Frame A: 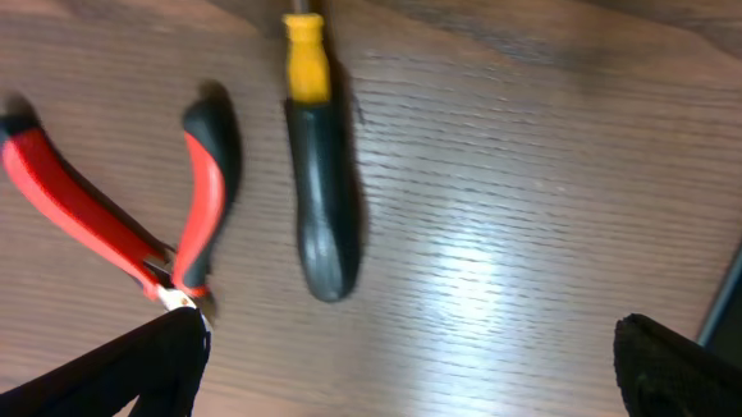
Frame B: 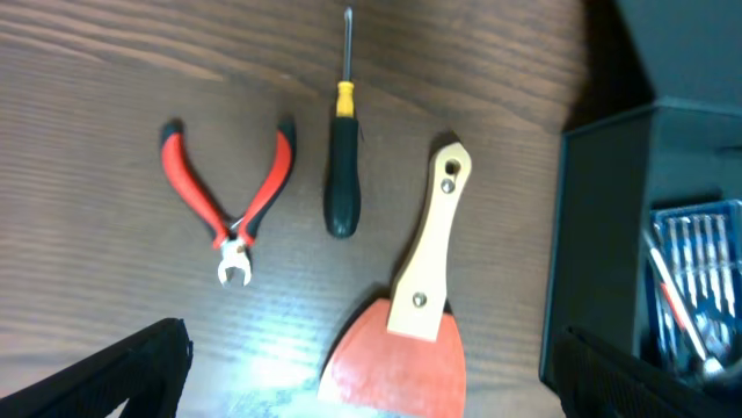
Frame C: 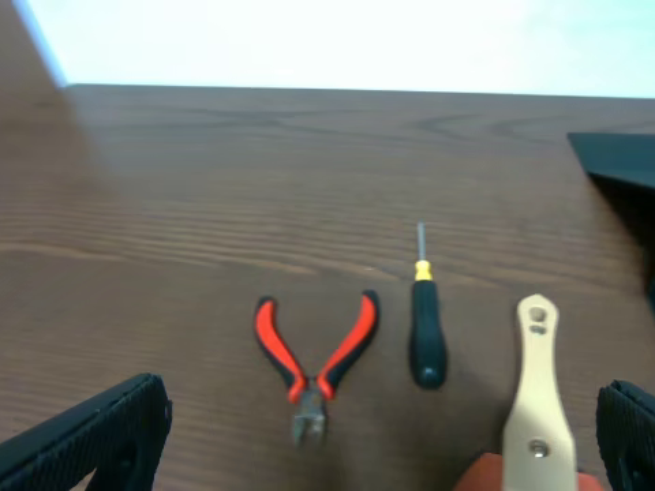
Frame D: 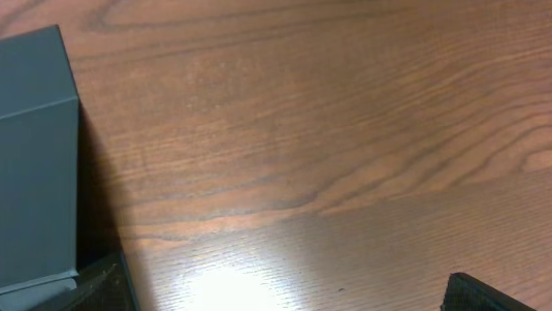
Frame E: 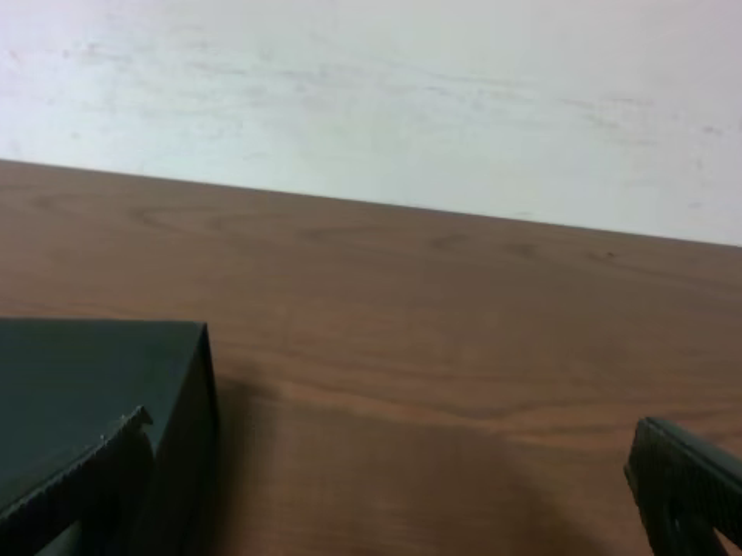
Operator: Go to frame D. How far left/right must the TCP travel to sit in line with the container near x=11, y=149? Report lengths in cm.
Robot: 27.2 cm to the left
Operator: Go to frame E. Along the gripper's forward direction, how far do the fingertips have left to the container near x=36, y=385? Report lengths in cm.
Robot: 10.4 cm
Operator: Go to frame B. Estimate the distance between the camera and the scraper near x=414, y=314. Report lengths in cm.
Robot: 24.6 cm
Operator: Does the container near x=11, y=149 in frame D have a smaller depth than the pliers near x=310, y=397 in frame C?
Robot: nope
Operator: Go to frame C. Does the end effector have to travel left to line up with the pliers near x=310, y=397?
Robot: yep
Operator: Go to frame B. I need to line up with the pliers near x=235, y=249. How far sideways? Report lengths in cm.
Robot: 8.7 cm to the left
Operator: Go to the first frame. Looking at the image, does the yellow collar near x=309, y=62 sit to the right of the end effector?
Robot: nope
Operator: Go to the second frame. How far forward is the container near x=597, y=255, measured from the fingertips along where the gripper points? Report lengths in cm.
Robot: 12.1 cm
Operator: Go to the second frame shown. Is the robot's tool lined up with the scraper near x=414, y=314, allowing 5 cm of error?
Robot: nope
